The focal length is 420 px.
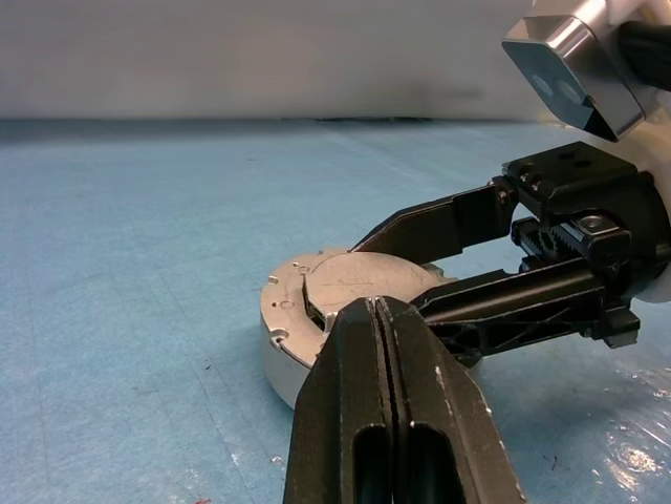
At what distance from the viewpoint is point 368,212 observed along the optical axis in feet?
1.120

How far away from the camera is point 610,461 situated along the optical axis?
160mm

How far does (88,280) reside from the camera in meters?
0.215

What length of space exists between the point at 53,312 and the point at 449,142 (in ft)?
1.687

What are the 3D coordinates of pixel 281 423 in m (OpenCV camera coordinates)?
(-0.021, 0.062, 0.154)

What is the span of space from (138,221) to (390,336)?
25.2 cm

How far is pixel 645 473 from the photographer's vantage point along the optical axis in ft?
0.518

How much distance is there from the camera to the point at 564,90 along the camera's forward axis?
0.121 m

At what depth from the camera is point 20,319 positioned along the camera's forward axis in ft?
0.602

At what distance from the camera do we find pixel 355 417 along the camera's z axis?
61 mm

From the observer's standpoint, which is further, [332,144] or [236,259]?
[332,144]

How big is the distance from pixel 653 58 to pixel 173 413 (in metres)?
0.183

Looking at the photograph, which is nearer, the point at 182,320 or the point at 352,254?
the point at 352,254

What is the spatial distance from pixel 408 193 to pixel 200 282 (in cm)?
23.3

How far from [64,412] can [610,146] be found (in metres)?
0.215

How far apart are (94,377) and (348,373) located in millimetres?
138

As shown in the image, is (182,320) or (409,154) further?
(409,154)

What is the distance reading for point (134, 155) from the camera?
38.7 cm

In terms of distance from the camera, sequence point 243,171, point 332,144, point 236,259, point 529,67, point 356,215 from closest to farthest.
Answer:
1. point 529,67
2. point 236,259
3. point 356,215
4. point 243,171
5. point 332,144

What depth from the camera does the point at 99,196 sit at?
303 mm

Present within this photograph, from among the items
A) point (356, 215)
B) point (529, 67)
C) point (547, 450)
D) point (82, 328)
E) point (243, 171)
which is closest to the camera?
point (529, 67)

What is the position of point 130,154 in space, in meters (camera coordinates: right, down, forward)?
(-0.198, -0.098, 0.388)

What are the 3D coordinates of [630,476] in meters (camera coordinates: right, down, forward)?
(0.112, 0.084, 0.156)
